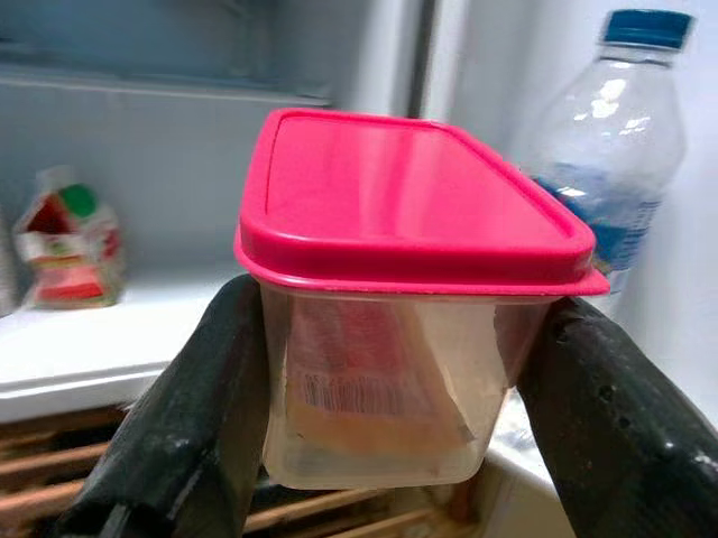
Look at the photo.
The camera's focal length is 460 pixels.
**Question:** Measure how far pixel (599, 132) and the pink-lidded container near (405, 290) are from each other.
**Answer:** I'd say 8.0 inches.

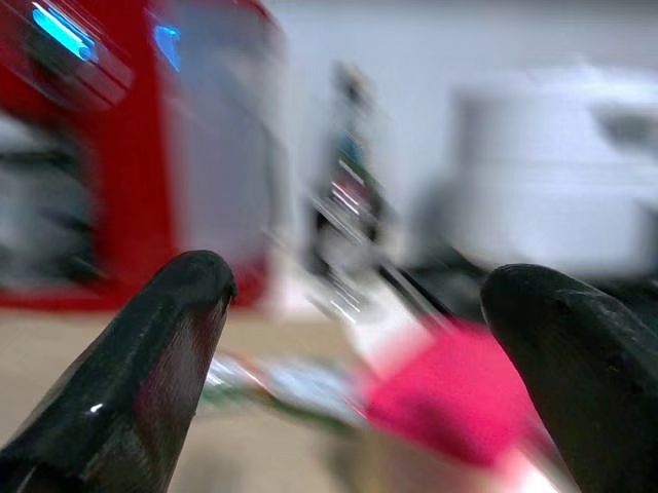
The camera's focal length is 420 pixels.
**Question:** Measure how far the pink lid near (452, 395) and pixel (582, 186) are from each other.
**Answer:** I'd say 11.0 inches.

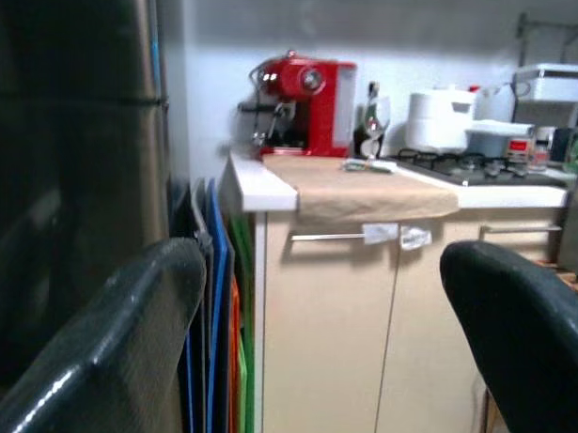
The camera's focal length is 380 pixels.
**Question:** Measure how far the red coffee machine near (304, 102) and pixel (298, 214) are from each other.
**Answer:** I'd say 18.2 inches.

